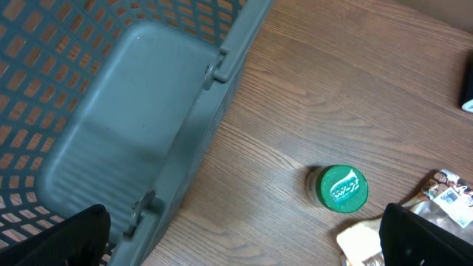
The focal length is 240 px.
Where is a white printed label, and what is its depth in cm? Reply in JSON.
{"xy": [452, 203], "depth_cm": 38.9}
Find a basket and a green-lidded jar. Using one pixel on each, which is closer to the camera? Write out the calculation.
Basket: at (122, 69), depth ~ 44.2 cm
Green-lidded jar: at (335, 182), depth ~ 32.6 cm
Depths: 32.6 < 44.2
Answer: green-lidded jar
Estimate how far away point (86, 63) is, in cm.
39.3
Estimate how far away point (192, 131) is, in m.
0.151
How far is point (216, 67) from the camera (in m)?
0.153
